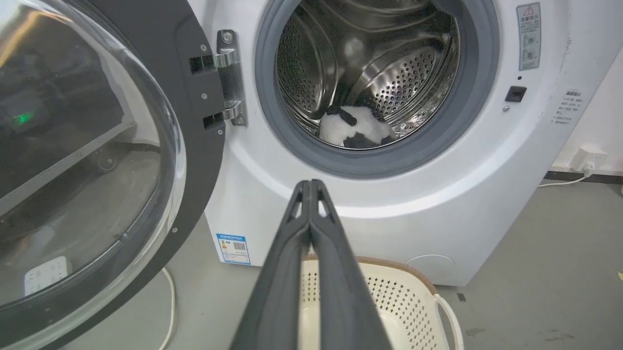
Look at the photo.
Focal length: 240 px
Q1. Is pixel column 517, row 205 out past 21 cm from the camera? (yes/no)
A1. Yes.

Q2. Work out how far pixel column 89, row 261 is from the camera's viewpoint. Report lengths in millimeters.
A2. It's 272 mm away.

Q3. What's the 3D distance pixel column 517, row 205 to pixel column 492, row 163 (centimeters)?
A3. Estimated: 10.7 cm.

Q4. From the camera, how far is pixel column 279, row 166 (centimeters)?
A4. It's about 44.3 cm away.

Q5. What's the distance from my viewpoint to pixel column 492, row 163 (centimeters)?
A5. Somewhere near 37.5 cm.

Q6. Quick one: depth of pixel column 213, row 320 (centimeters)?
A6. Looks like 52.0 cm.

